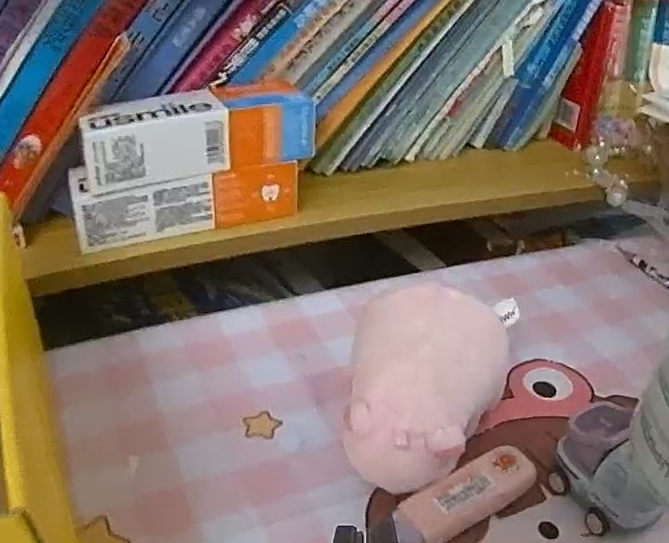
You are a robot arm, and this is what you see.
The distance of the small grey toy car at pixel x=605, y=485 from the pink tube at pixel x=465, y=495 is about 6.3 cm.
The range from the camera to the pink plush pig at pixel x=423, y=383 is 29.3 cm.
The vector from the point at x=305, y=365 to the pink plush pig at pixel x=423, y=383 has a length of 11.6 cm.
